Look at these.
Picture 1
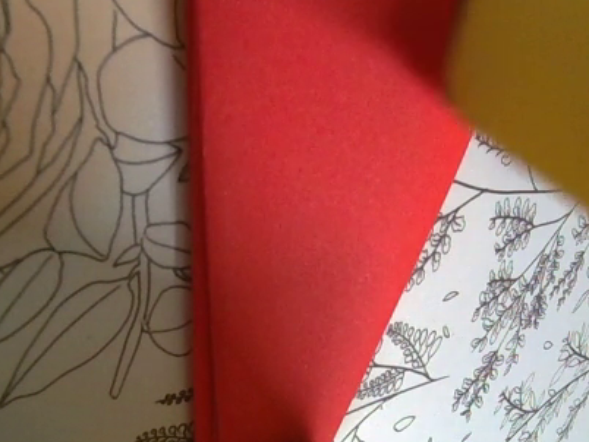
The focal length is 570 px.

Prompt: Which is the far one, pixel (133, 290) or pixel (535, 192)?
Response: pixel (535, 192)

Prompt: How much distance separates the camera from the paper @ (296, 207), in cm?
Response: 7.5 centimeters

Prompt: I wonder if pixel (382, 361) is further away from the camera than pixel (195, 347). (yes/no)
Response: yes

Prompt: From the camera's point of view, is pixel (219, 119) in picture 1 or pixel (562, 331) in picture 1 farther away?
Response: pixel (562, 331) in picture 1

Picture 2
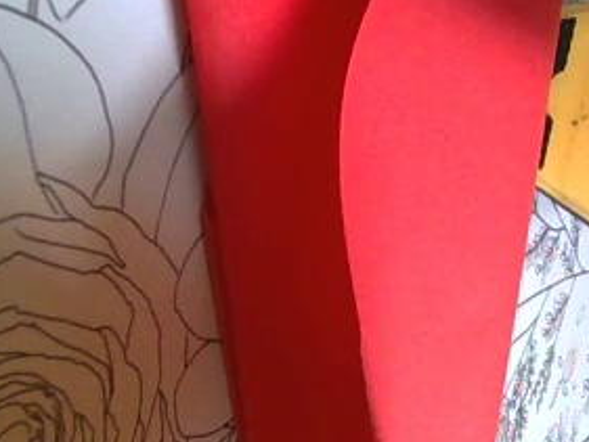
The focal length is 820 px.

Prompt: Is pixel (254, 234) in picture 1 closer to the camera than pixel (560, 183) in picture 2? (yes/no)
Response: yes

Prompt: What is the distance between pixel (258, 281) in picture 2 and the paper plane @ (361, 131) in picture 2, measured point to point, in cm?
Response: 2.2 centimeters

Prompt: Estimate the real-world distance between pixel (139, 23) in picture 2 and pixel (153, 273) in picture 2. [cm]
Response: 2.3 centimeters

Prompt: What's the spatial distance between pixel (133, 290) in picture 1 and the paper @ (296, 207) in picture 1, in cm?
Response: 2.3 centimeters

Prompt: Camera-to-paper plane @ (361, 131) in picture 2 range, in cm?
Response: 9.4 centimeters

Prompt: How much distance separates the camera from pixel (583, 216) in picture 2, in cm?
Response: 13.2 centimeters

